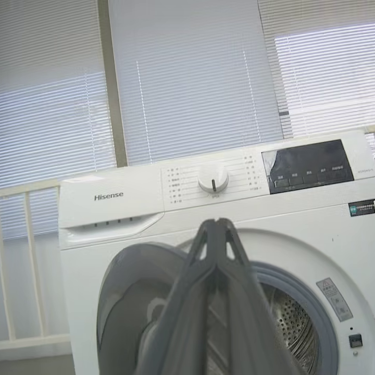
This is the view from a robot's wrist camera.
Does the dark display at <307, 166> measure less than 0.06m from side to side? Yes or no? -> No.
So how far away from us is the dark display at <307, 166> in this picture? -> 45.3cm from the camera.
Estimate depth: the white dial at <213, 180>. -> Approximately 44.0cm.
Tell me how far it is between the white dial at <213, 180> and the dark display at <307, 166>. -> 16.6cm
